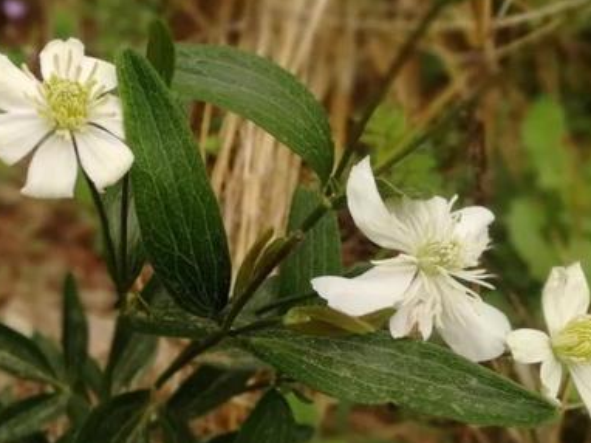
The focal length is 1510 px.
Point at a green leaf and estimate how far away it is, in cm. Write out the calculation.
Position in the image: (401, 375)
Endpoints: (237, 341), (553, 412)
Span in pixels = √((553 − 237)² + (412 − 341)²) = 324 px
True span ≈ 6.8 cm
Depth = focal length × true span / span in pixels = 1510 × 6.8 / 324 = 31.7 cm
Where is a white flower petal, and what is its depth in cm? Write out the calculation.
Position in the image: (365, 288)
Endpoints: (321, 296), (412, 279)
Span in pixels = √((412 − 321)² + (296 − 279)²) = 93 px
True span ≈ 1.9 cm
Depth = focal length × true span / span in pixels = 1510 × 1.9 / 93 = 30.8 cm
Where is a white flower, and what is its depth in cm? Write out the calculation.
Position in the image: (421, 268)
Endpoints: (347, 182), (498, 353)
Span in pixels = √((498 − 347)² + (353 − 182)²) = 228 px
True span ≈ 4.8 cm
Depth = focal length × true span / span in pixels = 1510 × 4.8 / 228 = 31.8 cm
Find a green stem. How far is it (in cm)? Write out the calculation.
Position in the image: (248, 295)
Endpoints: (161, 386), (338, 195)
Span in pixels = √((338 − 161)² + (386 − 195)²) = 260 px
True span ≈ 5.9 cm
Depth = focal length × true span / span in pixels = 1510 × 5.9 / 260 = 34.3 cm
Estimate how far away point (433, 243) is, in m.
0.312
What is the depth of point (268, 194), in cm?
44.8
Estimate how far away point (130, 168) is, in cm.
31.6
